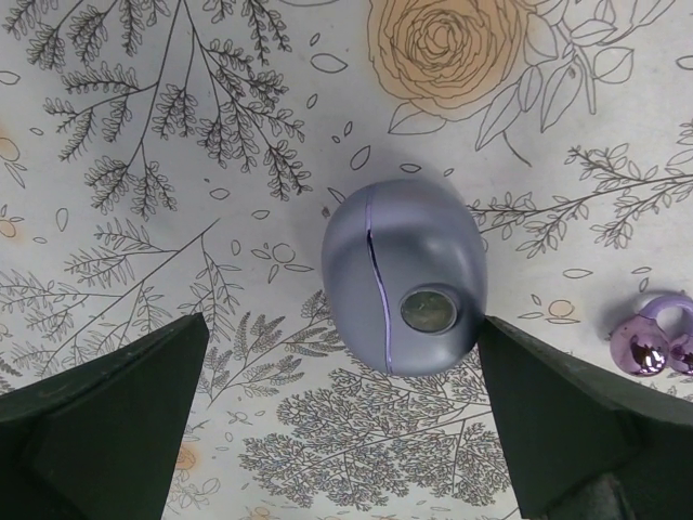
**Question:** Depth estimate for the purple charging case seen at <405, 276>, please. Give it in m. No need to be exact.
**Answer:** 0.13 metres

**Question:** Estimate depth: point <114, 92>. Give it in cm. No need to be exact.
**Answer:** 14 centimetres

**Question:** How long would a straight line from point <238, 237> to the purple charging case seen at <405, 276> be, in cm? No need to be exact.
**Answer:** 7 centimetres

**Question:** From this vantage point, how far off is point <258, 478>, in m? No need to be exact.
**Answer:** 0.24 metres

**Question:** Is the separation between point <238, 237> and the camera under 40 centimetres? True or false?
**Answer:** true

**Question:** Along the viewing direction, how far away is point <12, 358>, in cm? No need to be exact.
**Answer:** 23 centimetres

